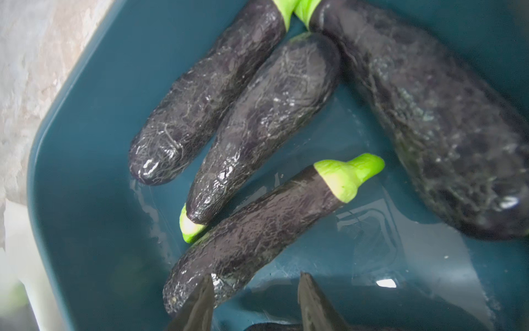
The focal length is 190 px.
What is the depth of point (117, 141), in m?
0.145
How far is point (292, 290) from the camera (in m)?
0.134
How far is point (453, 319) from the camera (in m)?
0.104
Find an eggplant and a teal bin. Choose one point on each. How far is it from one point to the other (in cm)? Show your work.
Eggplant: at (289, 90), depth ≈ 9.6 cm
Teal bin: at (111, 243), depth ≈ 13.9 cm
Difference in the image plane ≈ 15.4 cm
Depth difference = 13.9 − 9.6 = 4.3 cm
Total distance = √(difference in the image plane² + depth difference²) = √(15.4² + 4.3²) = 16.0 cm
